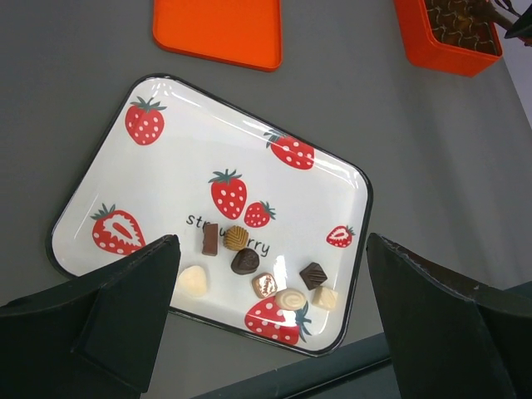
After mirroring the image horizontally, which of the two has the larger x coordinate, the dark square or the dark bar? The dark bar.
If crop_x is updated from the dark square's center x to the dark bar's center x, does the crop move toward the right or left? Left.
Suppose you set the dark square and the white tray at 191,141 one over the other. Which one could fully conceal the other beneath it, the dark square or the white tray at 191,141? The white tray.
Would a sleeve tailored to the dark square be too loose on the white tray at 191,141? No.
